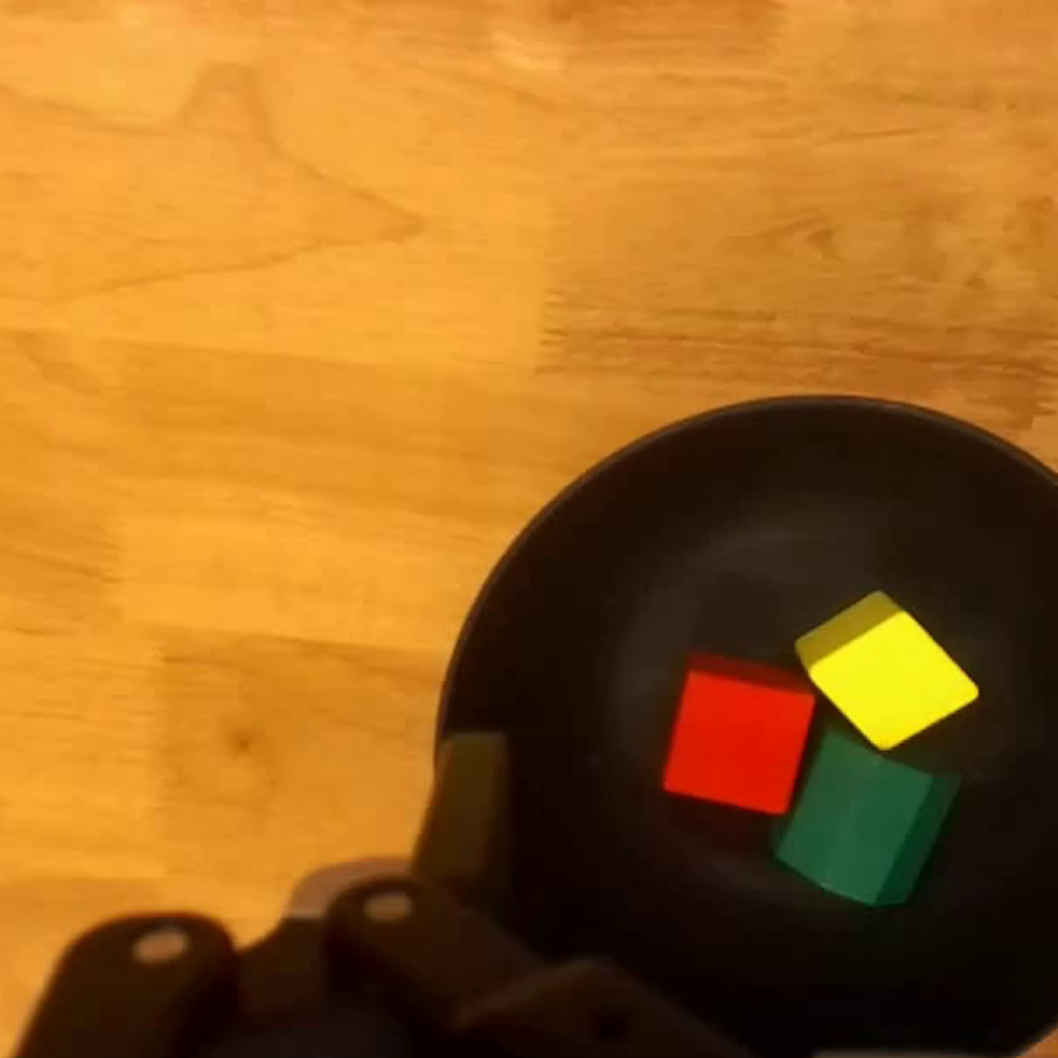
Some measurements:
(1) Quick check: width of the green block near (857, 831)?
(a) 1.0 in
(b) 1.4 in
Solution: b
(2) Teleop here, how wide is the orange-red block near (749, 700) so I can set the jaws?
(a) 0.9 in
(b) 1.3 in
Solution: b
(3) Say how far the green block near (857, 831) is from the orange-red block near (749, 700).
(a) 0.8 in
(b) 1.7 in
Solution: b
